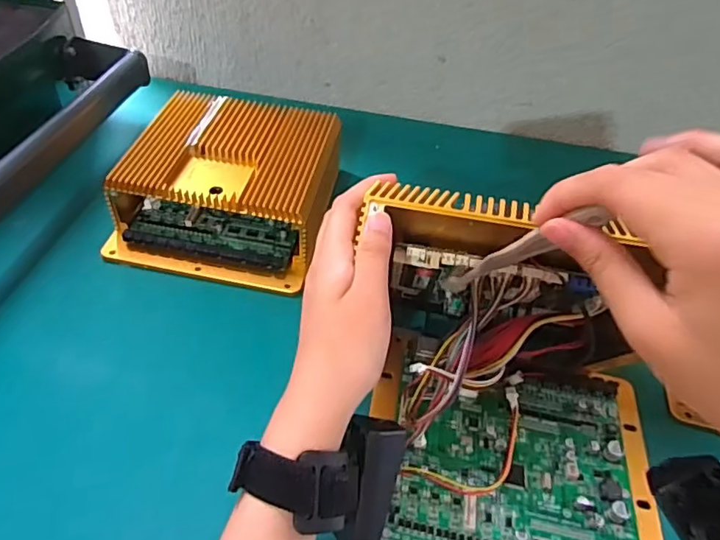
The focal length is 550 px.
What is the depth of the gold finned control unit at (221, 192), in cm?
52.9
